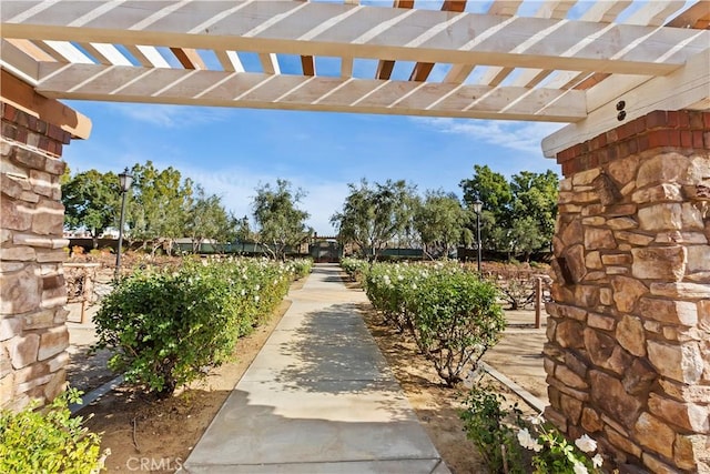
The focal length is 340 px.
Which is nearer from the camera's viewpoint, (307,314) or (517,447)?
(517,447)

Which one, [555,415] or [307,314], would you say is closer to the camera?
[555,415]

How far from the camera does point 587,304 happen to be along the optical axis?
7.30 feet

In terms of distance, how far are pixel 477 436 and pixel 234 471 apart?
1563 mm

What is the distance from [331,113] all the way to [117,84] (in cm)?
141

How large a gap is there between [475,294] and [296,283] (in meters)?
11.8

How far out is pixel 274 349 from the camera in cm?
511

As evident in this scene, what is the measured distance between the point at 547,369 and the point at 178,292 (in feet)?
10.1

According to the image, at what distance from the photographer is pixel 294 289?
1284cm

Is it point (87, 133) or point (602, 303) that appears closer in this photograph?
point (602, 303)

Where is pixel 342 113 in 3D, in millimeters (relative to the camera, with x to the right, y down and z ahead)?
(-93, -895, 2484)

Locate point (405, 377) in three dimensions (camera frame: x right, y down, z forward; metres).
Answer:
(0.60, 1.67, 4.05)

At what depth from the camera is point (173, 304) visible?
289cm

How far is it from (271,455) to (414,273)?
416 centimetres

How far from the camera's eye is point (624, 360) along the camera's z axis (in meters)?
1.90

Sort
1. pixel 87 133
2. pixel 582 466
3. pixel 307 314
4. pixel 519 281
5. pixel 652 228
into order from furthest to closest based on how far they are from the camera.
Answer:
pixel 519 281 > pixel 307 314 > pixel 87 133 > pixel 652 228 > pixel 582 466

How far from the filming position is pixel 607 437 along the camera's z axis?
199cm

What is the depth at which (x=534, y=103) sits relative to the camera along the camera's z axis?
2.39 m

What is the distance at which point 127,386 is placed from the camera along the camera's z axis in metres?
3.52

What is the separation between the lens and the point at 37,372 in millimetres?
2188

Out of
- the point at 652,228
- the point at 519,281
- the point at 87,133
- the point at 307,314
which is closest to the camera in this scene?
the point at 652,228

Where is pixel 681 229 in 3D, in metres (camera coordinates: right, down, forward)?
(1.63, -0.04, 1.71)

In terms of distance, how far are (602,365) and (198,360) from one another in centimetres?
302
